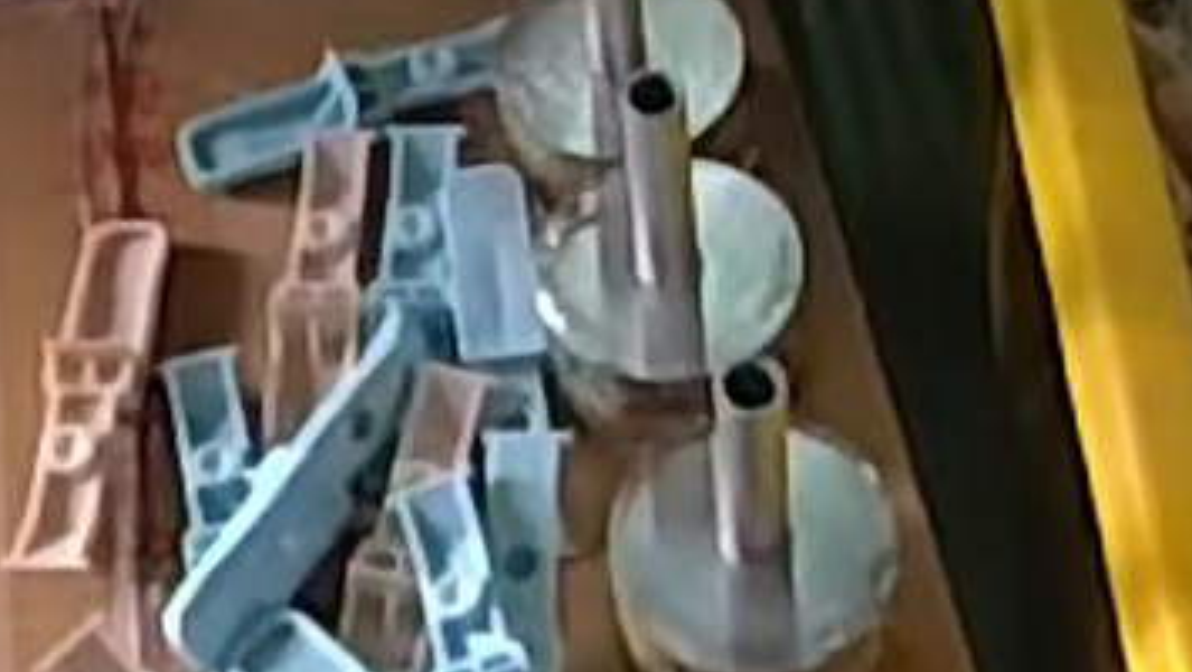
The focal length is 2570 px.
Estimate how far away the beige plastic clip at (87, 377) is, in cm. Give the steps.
Edges: (127, 218), (54, 578)
True size ≈ 8.8 cm
Apparent size = sqrt((127 - 54)^2 + (578 - 218)^2) = 367 px
Depth = focal length * true size / apparent size = 2570 * 8.8 / 367 = 61.6 cm
